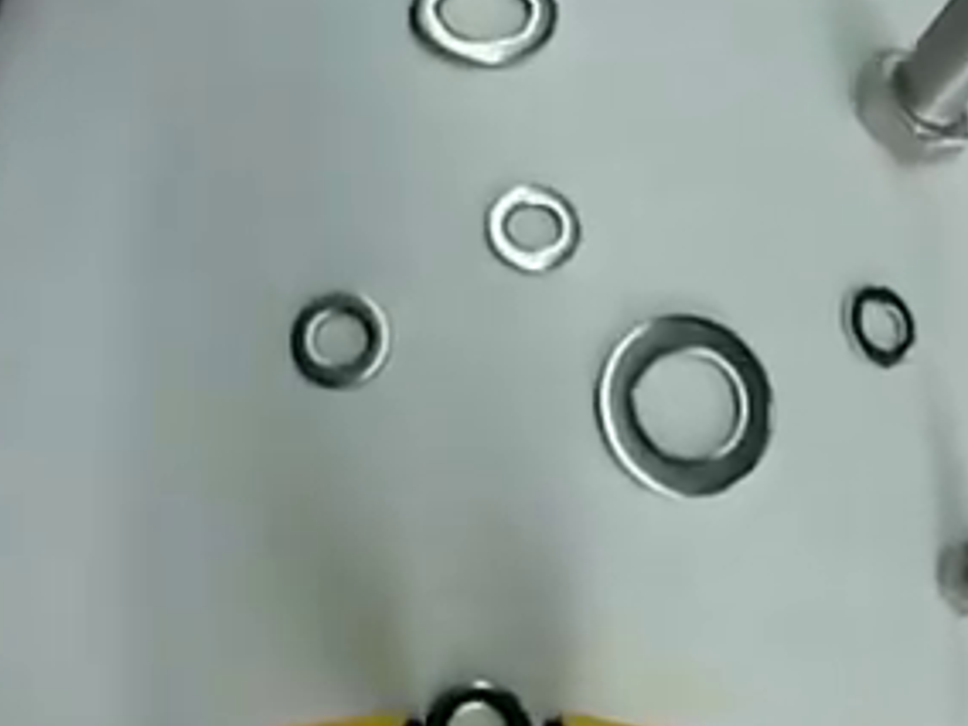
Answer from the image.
depth to the small washer at (x=339, y=305): 5.4 in
the small washer at (x=339, y=305) width (real): 0.8 in
